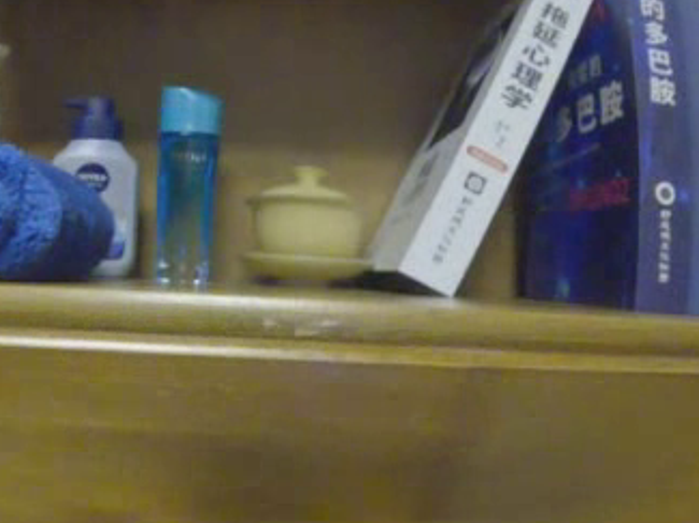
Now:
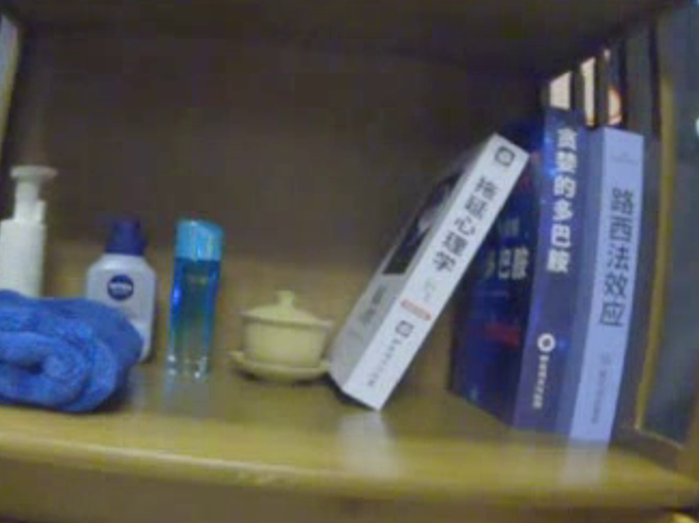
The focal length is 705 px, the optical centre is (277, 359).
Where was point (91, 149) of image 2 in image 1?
[60, 48]
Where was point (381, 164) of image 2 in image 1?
[411, 41]
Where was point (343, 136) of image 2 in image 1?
[359, 9]
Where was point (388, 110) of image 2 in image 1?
out of view
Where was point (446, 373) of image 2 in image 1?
[515, 279]
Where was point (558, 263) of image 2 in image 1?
[662, 94]
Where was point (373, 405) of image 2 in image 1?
[441, 289]
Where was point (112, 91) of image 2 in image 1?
out of view
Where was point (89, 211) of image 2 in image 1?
[54, 104]
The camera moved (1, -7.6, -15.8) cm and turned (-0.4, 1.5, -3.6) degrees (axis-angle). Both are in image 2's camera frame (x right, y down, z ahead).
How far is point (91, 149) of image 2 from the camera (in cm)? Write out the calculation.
Same point in image 1: (60, 48)
Lens distortion: too large to triangulate
Depth by eye ≈ 65.8 cm
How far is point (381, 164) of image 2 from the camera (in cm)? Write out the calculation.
Same point in image 1: (411, 41)
Lens distortion: too large to triangulate
Depth by eye ≈ 67.9 cm
